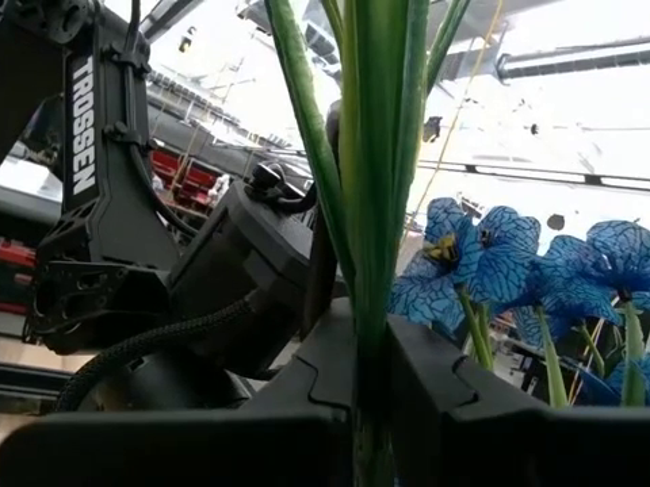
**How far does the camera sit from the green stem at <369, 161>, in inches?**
3.2 inches, roughly.

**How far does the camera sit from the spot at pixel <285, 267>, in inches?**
6.9 inches, roughly.

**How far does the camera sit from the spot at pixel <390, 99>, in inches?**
3.1 inches, roughly.

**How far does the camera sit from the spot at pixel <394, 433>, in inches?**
3.3 inches, roughly.

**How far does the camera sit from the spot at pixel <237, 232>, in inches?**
7.2 inches, roughly.

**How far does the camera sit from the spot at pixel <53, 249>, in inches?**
9.2 inches, roughly.

